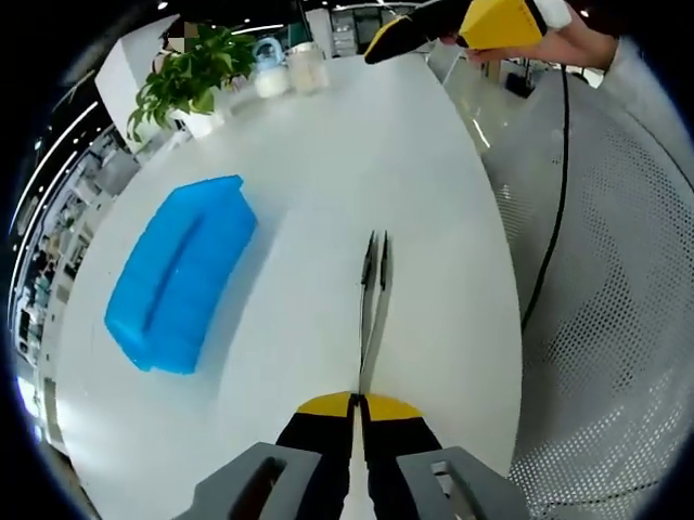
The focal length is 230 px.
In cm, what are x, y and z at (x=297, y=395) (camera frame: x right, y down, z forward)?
(-3.9, 7.4, 12.9)

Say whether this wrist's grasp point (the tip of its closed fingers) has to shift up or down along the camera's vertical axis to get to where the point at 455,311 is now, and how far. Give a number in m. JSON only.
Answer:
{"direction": "up", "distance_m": 0.038}

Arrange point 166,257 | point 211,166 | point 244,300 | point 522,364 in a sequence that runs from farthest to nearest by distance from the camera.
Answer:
point 211,166, point 166,257, point 244,300, point 522,364

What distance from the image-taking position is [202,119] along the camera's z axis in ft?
1.269

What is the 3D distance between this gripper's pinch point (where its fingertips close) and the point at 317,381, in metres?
0.035

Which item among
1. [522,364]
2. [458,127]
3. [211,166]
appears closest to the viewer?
[522,364]

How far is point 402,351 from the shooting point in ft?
0.442

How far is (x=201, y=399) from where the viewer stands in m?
0.130

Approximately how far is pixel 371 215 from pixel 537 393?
0.193 m

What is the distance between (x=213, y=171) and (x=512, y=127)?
428 millimetres

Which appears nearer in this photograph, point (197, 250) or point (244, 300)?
point (197, 250)

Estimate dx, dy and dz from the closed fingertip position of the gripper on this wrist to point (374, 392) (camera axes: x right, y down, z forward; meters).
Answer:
(0.005, 0.009, 0.010)

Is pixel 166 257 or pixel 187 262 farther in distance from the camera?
pixel 166 257

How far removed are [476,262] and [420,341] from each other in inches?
2.91

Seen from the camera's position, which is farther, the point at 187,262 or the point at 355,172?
the point at 355,172

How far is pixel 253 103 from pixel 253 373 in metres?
0.727

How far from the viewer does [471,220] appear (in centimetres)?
17.3

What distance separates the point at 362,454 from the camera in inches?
4.13

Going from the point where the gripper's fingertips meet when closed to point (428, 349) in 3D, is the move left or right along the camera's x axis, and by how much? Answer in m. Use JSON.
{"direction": "right", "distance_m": 0.039}

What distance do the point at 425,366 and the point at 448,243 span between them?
0.094 metres

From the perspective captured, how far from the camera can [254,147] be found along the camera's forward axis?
0.964ft

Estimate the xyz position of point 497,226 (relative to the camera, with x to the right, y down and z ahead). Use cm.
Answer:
(11.8, -4.6, 16.7)

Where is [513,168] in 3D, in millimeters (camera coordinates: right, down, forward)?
(166, -121, 184)

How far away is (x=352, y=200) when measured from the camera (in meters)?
0.199

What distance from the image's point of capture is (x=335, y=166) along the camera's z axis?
0.230 m

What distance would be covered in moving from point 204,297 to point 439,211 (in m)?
0.204

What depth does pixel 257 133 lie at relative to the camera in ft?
1.065
